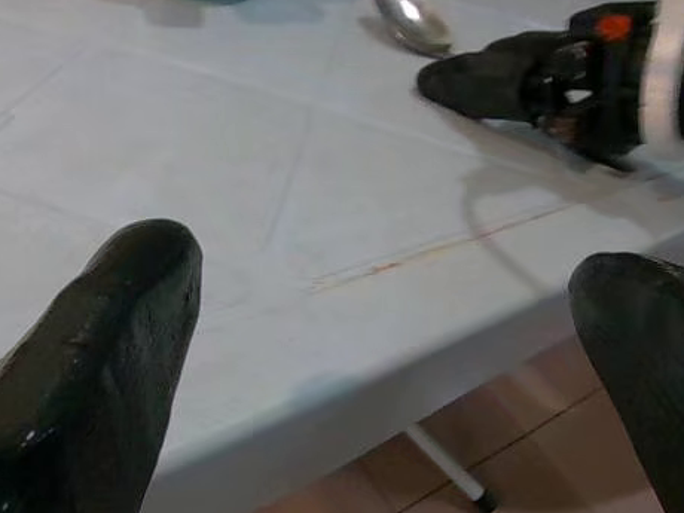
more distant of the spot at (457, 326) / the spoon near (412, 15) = the spoon near (412, 15)
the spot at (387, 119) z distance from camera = 10.5 in
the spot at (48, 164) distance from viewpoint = 8.0 in
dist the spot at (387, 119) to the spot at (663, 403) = 8.2 in
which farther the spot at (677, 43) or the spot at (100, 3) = the spot at (100, 3)
